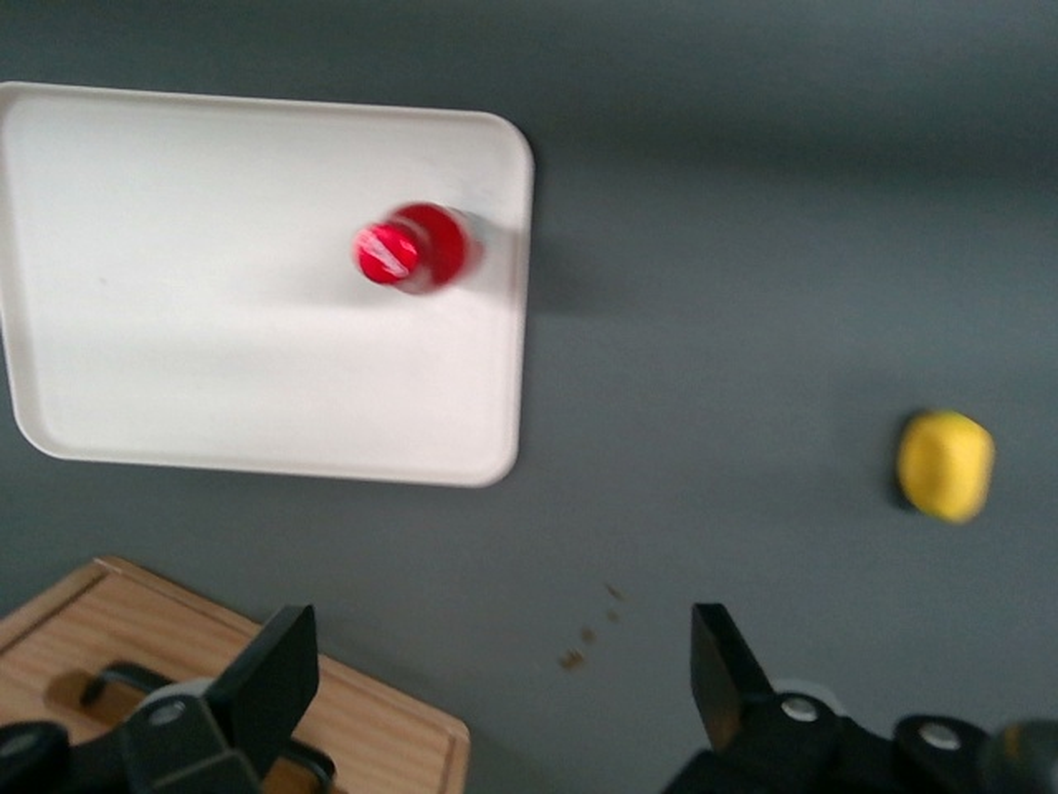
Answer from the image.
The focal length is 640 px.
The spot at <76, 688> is 12 cm above the table.
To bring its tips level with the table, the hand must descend 33 cm.
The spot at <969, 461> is 5 cm above the table.
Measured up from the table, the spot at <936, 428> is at 3 cm.
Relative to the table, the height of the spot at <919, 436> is 2 cm.
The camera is 47 cm above the table.
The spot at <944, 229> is 0 cm above the table.
